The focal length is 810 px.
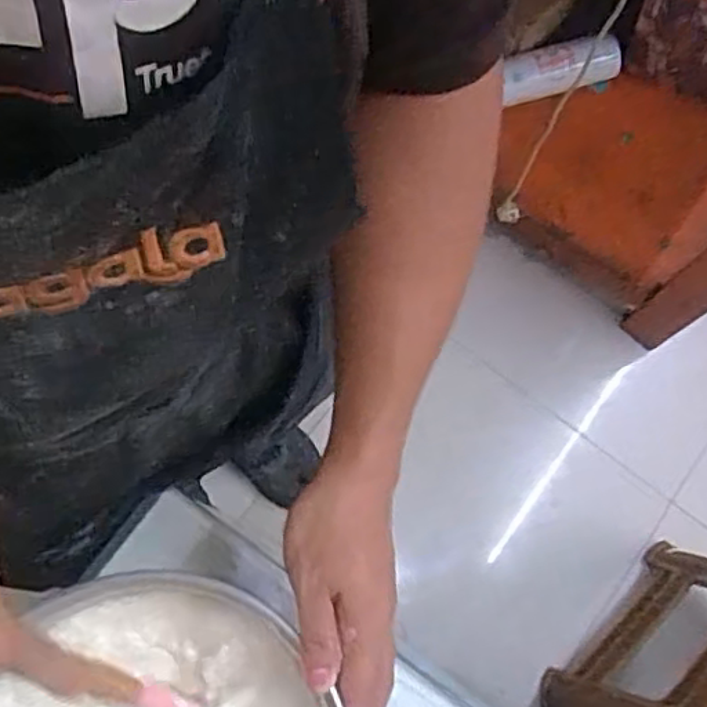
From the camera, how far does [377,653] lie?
0.46 metres

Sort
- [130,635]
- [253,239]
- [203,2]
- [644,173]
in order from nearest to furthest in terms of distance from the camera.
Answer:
[203,2]
[253,239]
[130,635]
[644,173]

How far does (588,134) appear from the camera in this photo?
5.489 feet

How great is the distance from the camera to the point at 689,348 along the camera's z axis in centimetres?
205.4

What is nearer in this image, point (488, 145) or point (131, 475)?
point (488, 145)

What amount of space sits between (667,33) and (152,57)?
4.774ft

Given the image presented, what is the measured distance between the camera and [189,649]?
518 mm

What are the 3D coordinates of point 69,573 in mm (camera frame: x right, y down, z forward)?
(-204, 159, 595)

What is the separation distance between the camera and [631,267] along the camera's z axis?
62.63 inches

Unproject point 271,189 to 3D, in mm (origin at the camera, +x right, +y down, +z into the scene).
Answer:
(-30, -61, 300)

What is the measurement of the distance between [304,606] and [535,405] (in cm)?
135.2

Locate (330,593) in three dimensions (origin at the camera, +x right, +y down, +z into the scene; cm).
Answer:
(-1.2, 13.0, 44.0)

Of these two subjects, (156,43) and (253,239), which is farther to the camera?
(253,239)

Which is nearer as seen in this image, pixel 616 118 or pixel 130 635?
pixel 130 635

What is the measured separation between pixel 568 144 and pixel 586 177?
0.08 metres

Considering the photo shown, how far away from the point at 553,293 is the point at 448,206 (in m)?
1.36

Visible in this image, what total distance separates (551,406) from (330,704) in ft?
4.36

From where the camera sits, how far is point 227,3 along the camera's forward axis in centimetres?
23.7

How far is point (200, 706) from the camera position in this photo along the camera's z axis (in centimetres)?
49.7

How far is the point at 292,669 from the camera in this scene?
0.49m

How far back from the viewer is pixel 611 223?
1.65 meters

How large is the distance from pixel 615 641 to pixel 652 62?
1076mm

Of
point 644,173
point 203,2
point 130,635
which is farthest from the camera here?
point 644,173
